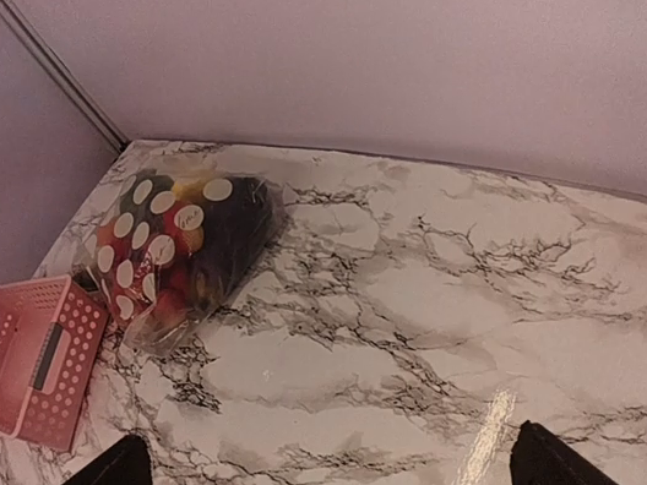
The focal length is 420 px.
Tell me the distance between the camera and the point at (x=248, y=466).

32.0 cm

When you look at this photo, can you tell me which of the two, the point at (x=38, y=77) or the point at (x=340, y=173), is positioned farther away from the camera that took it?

The point at (x=38, y=77)

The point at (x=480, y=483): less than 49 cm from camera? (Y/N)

Y

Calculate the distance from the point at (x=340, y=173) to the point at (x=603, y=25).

32.1 cm

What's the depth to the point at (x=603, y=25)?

23.4 cm

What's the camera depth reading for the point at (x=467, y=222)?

37.9 cm

